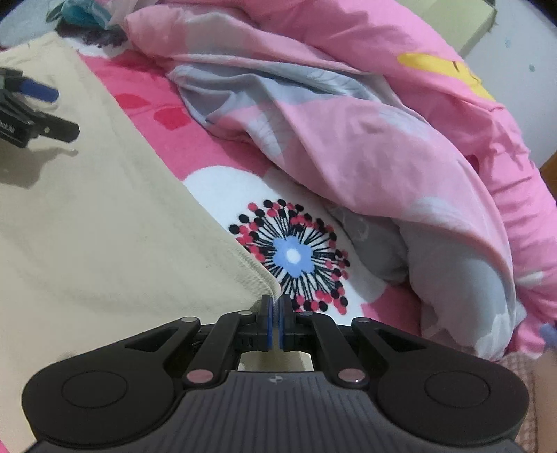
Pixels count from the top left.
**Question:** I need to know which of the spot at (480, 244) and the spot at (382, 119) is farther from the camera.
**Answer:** Looks like the spot at (382, 119).

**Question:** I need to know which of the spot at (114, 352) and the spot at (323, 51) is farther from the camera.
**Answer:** Looks like the spot at (323, 51).

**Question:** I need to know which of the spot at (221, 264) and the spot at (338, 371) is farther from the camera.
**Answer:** Looks like the spot at (221, 264).

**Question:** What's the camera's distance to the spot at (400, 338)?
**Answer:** Approximately 0.073 meters.

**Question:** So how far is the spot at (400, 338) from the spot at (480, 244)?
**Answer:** Around 0.154 meters.

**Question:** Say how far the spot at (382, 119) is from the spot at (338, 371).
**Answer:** Estimated: 0.236 meters.

